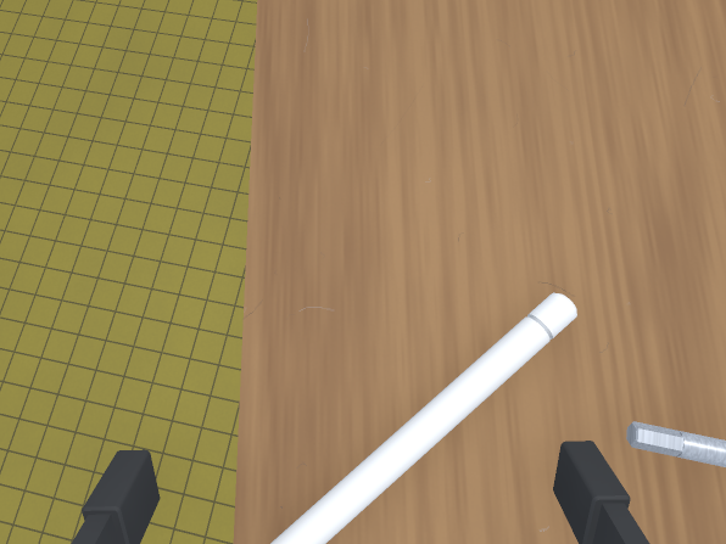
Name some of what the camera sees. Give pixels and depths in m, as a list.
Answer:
- pen (422, 432): 0.117 m

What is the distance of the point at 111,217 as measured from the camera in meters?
0.144

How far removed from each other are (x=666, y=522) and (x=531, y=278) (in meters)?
0.065

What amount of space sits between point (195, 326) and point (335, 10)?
0.355 feet

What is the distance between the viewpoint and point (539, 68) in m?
0.148

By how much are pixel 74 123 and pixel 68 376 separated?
0.255 ft

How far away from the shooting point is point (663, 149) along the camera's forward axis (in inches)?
5.52

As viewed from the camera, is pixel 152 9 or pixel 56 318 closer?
pixel 56 318

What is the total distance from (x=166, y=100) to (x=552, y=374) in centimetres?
13.8

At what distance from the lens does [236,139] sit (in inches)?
5.82

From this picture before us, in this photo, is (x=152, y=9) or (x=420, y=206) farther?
(x=152, y=9)

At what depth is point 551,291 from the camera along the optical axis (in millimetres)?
132

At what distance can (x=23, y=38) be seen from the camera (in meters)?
0.161

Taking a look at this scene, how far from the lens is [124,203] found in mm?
144

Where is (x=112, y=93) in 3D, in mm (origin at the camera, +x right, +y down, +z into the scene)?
(-79, -57, 154)

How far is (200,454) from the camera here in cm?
12.6

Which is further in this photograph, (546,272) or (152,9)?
(152,9)

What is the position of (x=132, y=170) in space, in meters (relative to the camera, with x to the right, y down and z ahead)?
(-0.069, -0.030, 0.147)
